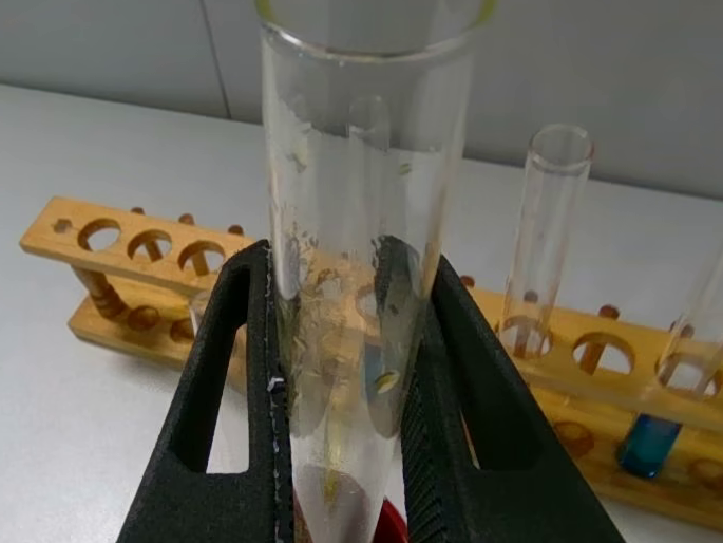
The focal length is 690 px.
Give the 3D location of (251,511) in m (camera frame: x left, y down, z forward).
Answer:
(0.014, 0.030, 0.083)

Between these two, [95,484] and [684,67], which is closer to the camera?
[95,484]

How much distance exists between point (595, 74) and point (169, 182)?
0.287 meters

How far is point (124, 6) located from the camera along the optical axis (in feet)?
1.618

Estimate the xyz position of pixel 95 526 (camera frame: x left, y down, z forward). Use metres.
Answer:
(0.131, 0.125, 0.321)

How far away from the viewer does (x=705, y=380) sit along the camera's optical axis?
260 millimetres

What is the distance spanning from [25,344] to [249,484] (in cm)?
36.4

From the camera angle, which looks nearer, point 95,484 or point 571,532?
point 571,532

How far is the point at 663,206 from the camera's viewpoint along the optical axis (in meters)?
0.448

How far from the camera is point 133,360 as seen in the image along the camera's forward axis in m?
0.386

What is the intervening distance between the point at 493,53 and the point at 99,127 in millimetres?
312

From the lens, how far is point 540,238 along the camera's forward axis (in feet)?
0.735

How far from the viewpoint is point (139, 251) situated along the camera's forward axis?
0.361 m

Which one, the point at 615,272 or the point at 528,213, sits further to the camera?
the point at 615,272

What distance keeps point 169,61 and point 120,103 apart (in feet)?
0.251

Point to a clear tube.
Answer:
(362, 253)

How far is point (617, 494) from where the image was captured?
319 millimetres

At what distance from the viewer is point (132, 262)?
0.318 metres

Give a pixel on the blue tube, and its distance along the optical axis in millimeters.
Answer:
(717,309), 236 millimeters
